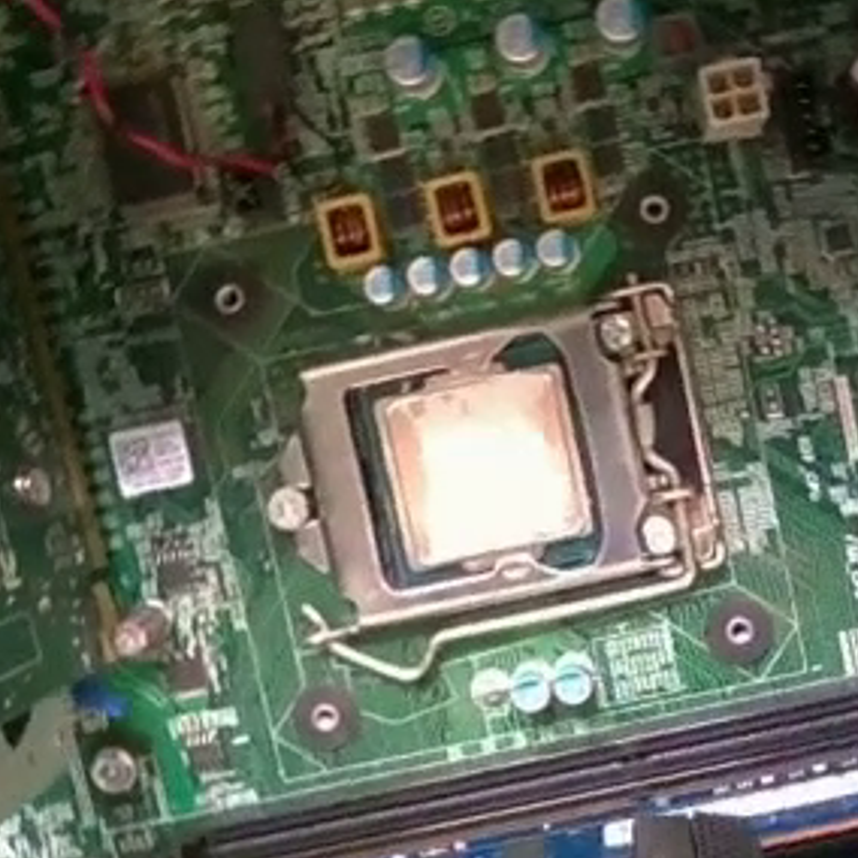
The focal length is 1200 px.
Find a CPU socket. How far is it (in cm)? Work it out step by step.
Location: (503, 478)
Edge pixels: (297, 541), (697, 438)
Size in the image = sqrt((697 - 297)**2 + (541 - 438)**2) = 413 px
Actual size ~ 7.2 cm
Distance from the camera = focal length * actual size / size in the image = 1200 * 7.2 / 413 = 20.9 cm
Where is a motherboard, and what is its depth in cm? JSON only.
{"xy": [333, 252], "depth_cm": 20.0}
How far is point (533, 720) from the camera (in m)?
0.213
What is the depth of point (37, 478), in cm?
18.4
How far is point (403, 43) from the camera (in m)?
0.195
